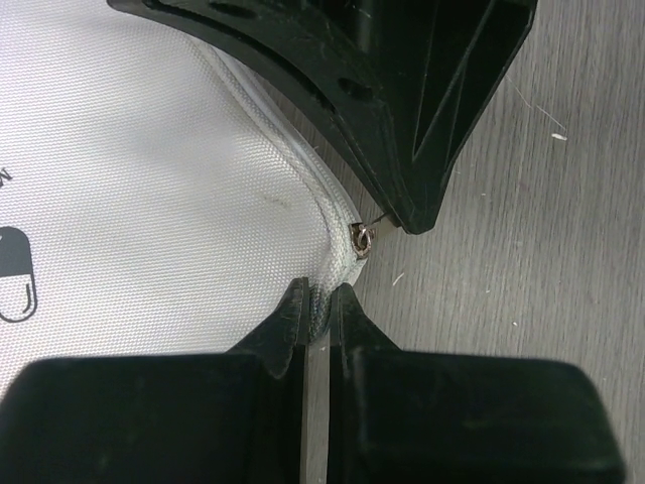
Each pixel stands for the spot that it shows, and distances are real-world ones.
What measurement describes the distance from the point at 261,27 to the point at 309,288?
0.086 metres

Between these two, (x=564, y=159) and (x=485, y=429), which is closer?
(x=485, y=429)

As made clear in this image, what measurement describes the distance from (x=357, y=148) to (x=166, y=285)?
0.370 feet

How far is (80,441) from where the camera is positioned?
1.20 inches

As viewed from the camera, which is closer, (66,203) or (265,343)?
(265,343)

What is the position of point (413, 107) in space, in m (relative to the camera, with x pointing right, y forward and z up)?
(0.026, 0.111, 0.038)

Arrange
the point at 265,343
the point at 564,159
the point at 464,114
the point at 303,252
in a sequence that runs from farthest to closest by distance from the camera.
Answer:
the point at 564,159
the point at 303,252
the point at 464,114
the point at 265,343

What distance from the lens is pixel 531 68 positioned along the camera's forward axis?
23.1cm

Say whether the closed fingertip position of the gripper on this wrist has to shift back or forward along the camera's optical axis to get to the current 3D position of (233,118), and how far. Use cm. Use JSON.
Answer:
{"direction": "forward", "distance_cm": 2.0}

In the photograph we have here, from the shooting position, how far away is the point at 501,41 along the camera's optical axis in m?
0.113

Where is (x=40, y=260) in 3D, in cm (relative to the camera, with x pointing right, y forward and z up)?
(-13.5, 18.7, -0.8)

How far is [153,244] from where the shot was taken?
0.597 feet

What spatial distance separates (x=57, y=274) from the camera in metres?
0.186

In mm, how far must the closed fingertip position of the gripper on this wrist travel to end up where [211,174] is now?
72

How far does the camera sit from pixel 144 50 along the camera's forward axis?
0.184 m

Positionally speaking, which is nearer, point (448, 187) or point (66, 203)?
point (66, 203)

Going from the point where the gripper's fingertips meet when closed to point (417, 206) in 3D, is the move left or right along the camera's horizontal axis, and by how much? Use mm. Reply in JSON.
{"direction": "right", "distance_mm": 35}

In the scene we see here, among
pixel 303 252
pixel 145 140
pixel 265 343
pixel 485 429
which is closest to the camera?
pixel 485 429

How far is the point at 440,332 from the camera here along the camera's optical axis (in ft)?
0.749

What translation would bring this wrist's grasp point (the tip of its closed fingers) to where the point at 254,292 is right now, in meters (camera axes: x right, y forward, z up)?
(-0.026, 0.015, -0.003)

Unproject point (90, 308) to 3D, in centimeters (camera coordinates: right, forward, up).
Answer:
(-10.9, 18.3, -3.0)

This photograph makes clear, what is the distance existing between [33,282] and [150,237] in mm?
62

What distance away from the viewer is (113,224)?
0.185 metres

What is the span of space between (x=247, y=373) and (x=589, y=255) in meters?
0.241

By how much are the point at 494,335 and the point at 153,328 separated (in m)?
0.181

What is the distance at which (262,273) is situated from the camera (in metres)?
0.163

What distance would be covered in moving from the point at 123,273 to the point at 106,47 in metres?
0.108
